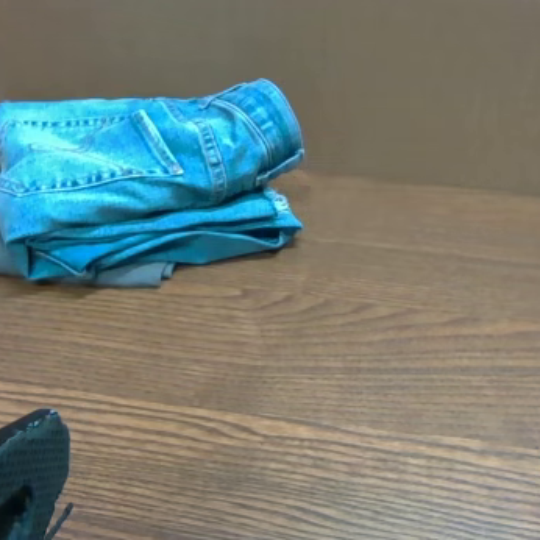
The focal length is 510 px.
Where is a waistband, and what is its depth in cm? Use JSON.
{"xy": [256, 95], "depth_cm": 42.9}
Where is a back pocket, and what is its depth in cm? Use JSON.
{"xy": [80, 152], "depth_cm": 40.6}
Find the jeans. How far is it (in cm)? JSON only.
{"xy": [94, 191], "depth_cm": 37.3}
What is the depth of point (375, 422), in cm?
30.3
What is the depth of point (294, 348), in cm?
35.3
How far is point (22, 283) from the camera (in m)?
0.395
